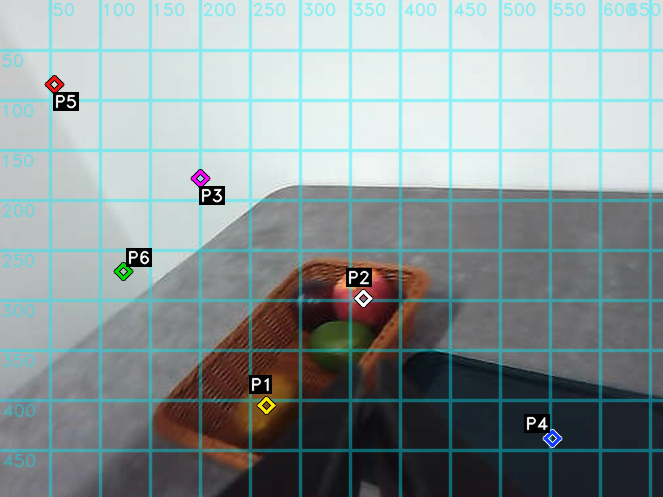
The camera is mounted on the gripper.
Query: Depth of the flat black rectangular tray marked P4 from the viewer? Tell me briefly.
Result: I'd say 19.6 inches.
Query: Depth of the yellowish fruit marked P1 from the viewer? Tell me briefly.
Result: 22.4 inches.
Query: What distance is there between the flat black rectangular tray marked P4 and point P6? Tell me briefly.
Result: roughly 52.8 inches
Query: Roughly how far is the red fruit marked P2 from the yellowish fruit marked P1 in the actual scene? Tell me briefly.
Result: Approximately 6.0 inches.
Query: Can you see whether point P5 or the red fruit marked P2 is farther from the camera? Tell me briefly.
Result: Point P5 is further away.
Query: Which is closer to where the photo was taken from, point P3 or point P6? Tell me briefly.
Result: Point P3 is closer.
